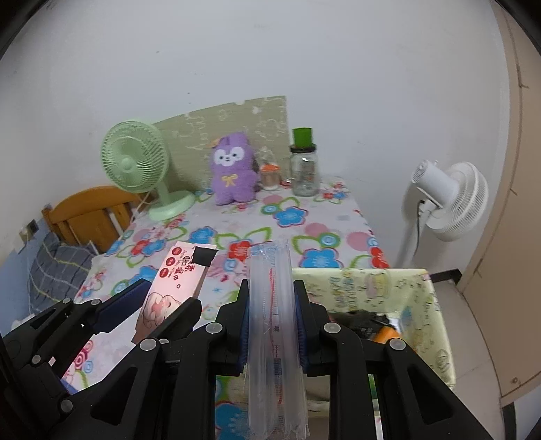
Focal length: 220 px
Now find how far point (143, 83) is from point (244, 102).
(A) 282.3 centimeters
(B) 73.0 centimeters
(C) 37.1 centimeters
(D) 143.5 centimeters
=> (C)
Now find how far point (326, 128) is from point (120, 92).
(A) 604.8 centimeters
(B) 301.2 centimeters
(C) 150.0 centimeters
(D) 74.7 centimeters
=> (D)
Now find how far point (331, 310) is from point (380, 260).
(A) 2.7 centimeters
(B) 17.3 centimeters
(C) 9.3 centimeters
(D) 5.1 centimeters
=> (B)
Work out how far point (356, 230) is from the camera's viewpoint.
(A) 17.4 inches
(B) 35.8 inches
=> (A)
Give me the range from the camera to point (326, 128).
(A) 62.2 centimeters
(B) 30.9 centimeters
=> (A)
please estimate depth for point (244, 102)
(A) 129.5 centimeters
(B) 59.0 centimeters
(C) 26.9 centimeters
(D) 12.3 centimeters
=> (B)
